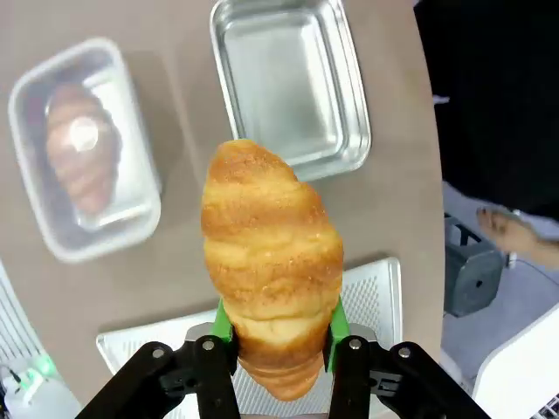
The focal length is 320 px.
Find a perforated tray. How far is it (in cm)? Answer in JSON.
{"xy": [371, 298], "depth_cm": 40.1}
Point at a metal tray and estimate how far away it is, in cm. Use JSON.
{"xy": [290, 78], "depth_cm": 31.7}
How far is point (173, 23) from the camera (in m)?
0.28
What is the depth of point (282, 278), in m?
0.10
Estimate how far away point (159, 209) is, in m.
0.27
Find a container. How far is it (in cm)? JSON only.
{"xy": [82, 144], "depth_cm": 26.1}
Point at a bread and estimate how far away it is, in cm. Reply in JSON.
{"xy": [274, 250], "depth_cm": 10.3}
